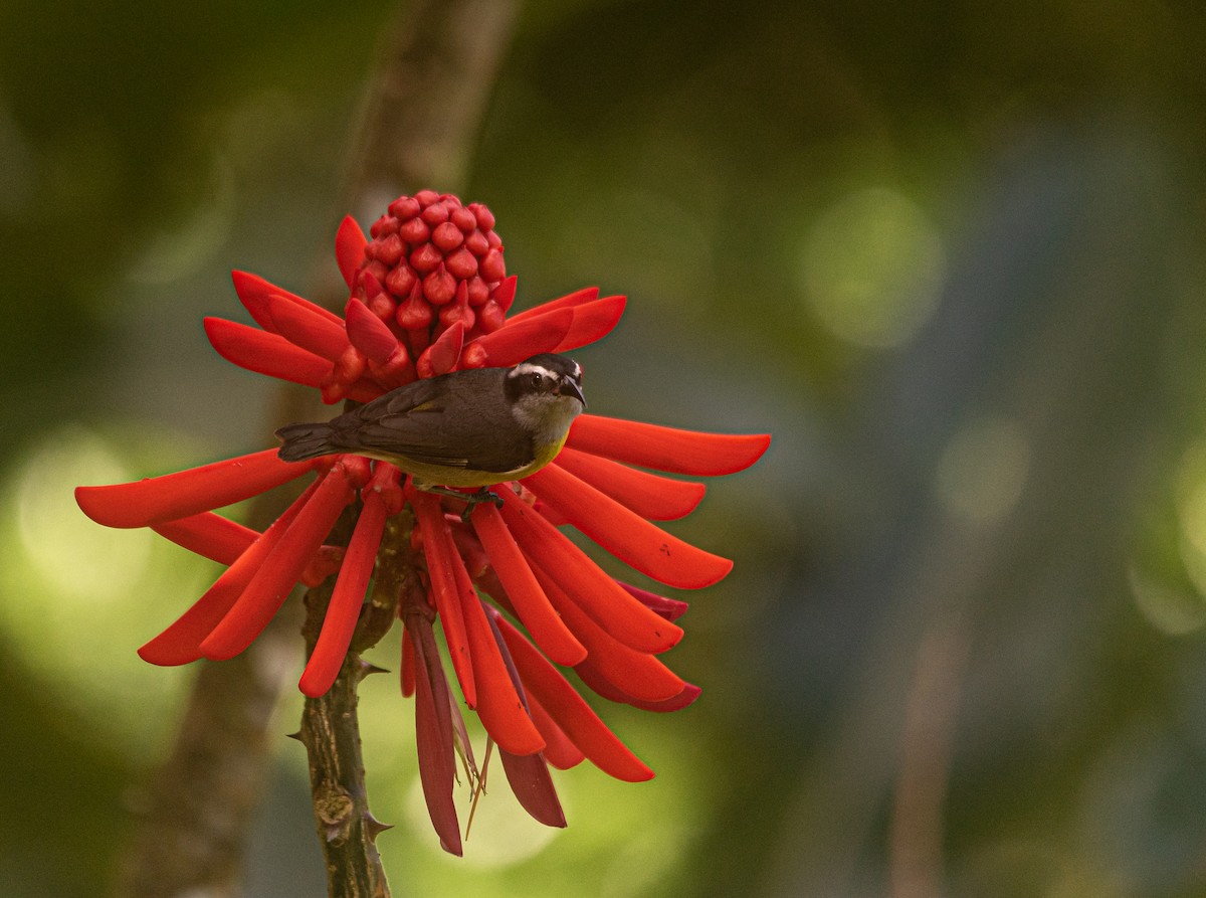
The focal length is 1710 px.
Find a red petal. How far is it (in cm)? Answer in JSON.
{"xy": [435, 737], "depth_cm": 53.5}
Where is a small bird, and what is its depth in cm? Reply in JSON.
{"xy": [457, 425], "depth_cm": 51.7}
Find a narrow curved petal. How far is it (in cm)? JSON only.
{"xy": [186, 490], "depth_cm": 53.8}
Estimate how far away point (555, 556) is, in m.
0.56
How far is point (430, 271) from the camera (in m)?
0.56
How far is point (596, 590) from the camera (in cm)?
54.0
